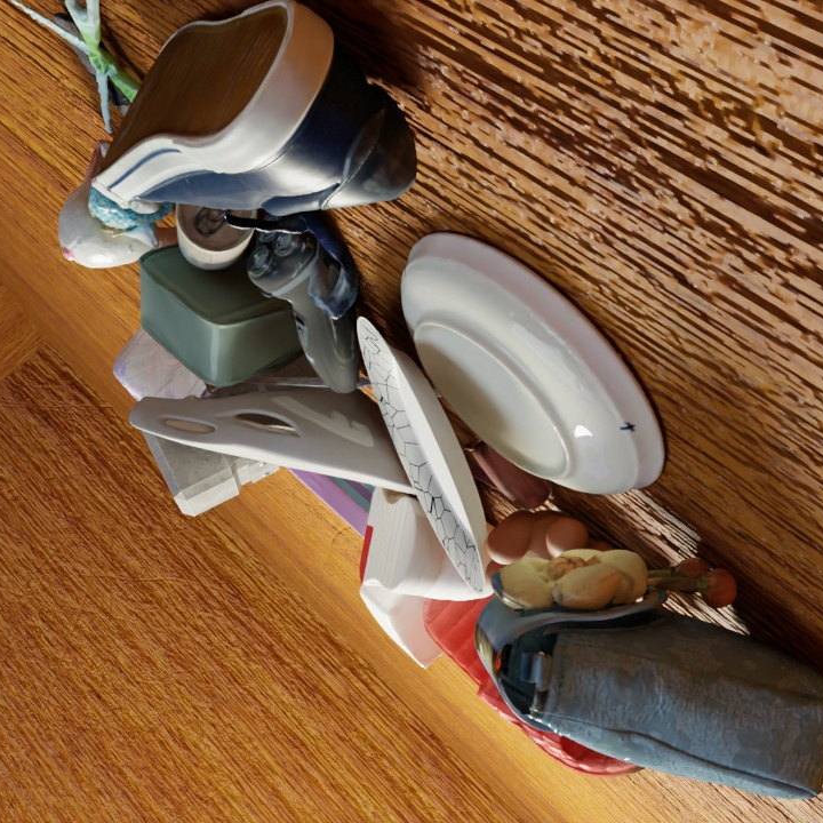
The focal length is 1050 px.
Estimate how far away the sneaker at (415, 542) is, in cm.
89.2
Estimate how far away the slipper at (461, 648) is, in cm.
87.4
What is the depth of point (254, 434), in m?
0.788
